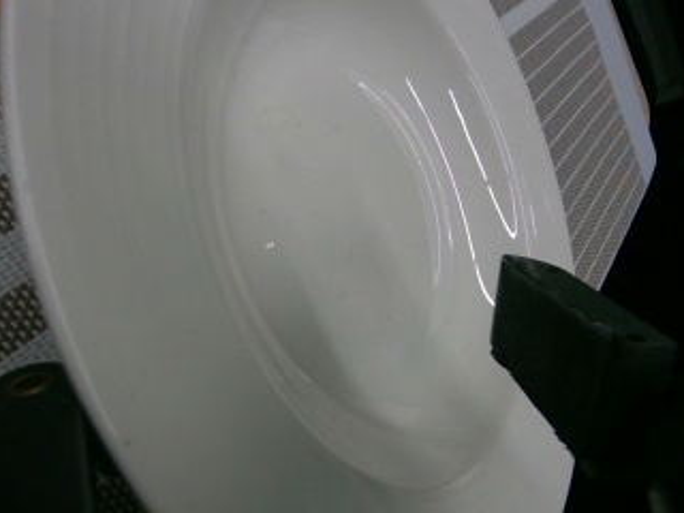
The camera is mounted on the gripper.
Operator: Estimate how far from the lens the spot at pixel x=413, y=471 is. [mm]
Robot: 116 millimetres
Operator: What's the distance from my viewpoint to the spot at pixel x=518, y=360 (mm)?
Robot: 92 millimetres
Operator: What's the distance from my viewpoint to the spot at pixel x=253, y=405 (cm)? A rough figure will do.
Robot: 8 centimetres
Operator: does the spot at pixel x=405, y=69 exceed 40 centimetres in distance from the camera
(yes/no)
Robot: No
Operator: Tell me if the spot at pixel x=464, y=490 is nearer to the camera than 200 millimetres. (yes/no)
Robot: Yes
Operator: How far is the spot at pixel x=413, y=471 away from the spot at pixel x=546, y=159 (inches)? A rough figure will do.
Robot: 5 inches
